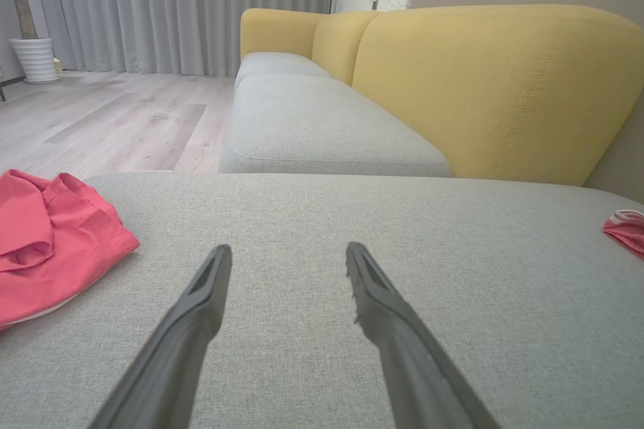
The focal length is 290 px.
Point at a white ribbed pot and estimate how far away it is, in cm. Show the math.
Location: (33, 49)
Edge pixels: (21, 63), (53, 56)
Apparent span = sqrt((53 - 21)^2 + (63 - 56)^2) = 33 px
Actual span: about 27.4 cm
Distance = focal length * actual span / apparent span = 290 * 27.4 / 33 = 240.8 cm
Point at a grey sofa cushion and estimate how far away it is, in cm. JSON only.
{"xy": [309, 127], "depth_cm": 73.4}
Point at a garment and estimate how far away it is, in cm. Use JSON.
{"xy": [44, 237], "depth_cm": 25.3}
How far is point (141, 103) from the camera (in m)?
2.191
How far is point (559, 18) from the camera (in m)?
0.528
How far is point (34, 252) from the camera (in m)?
0.250
